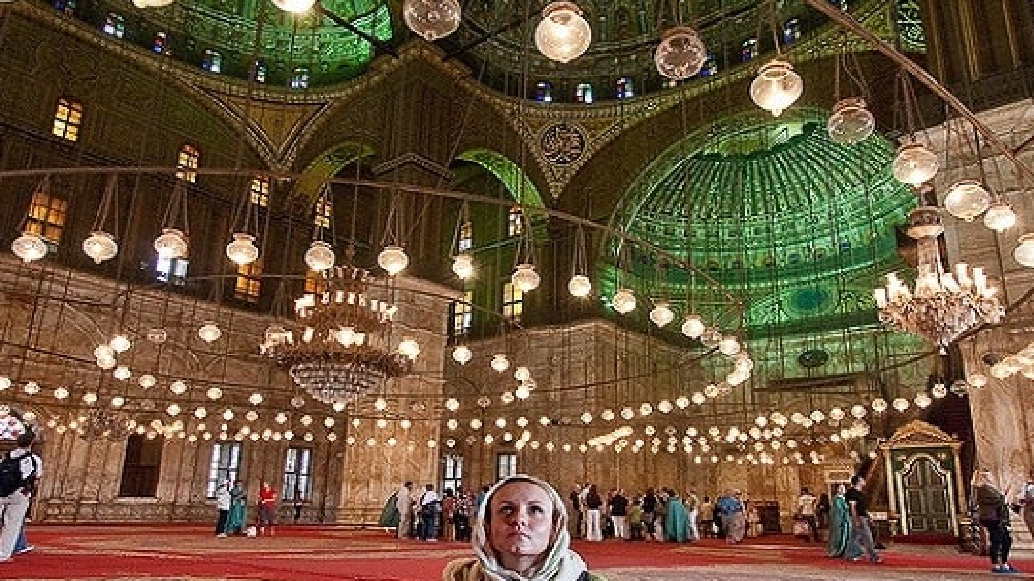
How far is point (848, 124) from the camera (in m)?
4.105
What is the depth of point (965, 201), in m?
4.551
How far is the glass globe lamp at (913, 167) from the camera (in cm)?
419.1
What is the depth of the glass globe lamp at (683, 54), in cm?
360.0
